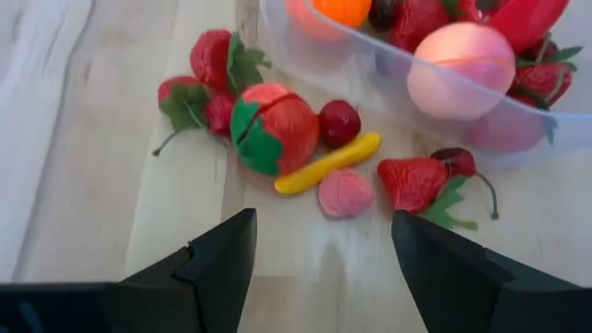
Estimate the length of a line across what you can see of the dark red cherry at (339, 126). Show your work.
Actual size ≈ 2.5 cm
Edges: (337, 100), (342, 145)
Size in the image = √((342 − 337)² + (145 − 100)²) = 45 px
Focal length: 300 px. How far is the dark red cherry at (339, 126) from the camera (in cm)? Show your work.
Distance = focal length × actual size / size in the image = 300 × 2.5 / 45 = 16.7 cm
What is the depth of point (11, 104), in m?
0.17
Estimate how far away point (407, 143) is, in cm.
18.1
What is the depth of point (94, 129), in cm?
16.8
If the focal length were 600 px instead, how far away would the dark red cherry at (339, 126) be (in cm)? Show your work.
Distance = focal length × actual size / size in the image = 600 × 2.5 / 45 = 33.3 cm
